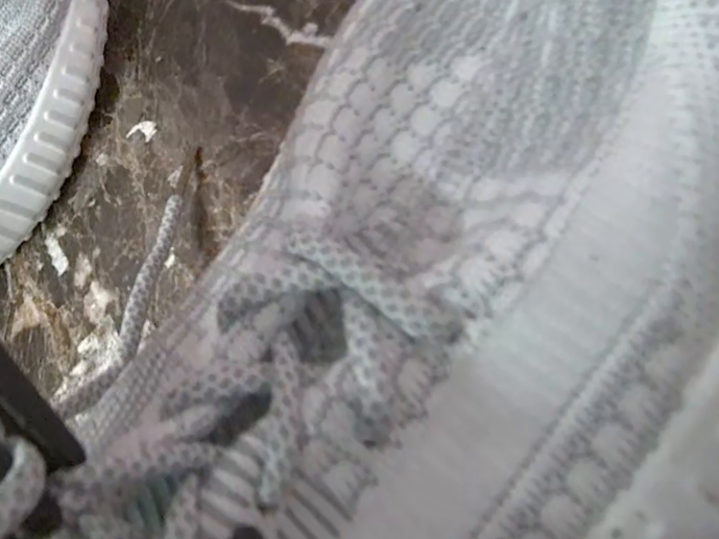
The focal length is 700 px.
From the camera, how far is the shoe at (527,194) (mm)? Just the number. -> 131
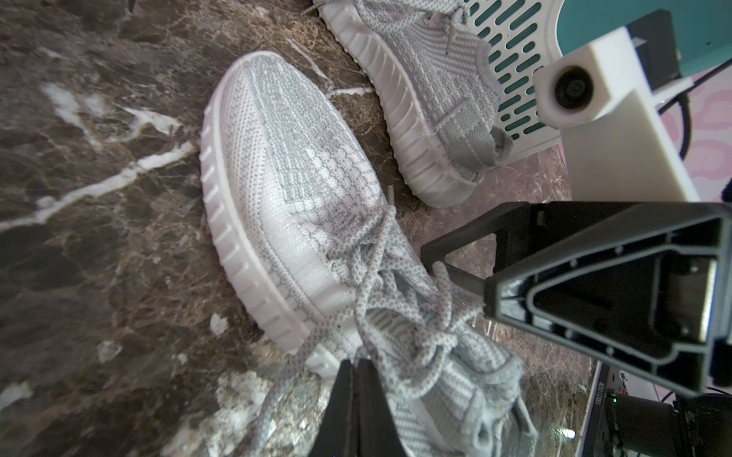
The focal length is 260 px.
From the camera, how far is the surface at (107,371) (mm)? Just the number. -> 95
